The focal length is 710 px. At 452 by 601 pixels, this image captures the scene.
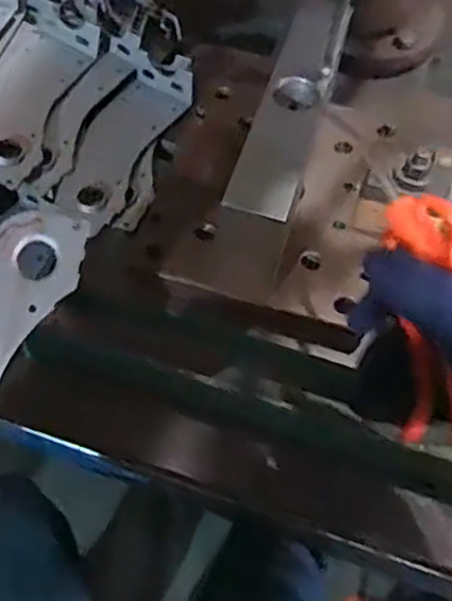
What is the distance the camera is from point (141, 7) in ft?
2.220

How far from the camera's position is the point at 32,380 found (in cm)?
54.3

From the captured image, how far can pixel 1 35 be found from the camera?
0.601 metres

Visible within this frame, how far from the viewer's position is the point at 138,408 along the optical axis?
0.551 m

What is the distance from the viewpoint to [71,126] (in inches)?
22.86

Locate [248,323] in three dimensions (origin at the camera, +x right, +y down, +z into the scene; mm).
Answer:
(15, 16, 512)

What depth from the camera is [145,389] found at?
0.554 metres

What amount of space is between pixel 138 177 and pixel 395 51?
10.81 inches

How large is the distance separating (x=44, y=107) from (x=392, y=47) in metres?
0.324

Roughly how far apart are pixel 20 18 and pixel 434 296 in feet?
1.538

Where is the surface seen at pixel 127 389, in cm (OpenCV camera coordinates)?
(-7.9, 6.9, 55.2)

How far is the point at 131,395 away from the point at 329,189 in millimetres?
223

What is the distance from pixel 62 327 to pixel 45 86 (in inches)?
8.33

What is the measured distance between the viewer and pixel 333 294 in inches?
19.88

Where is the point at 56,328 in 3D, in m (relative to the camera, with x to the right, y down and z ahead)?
(-0.134, 0.022, 0.549)

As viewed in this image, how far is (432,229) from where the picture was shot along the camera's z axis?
38.1 cm

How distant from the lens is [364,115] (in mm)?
610
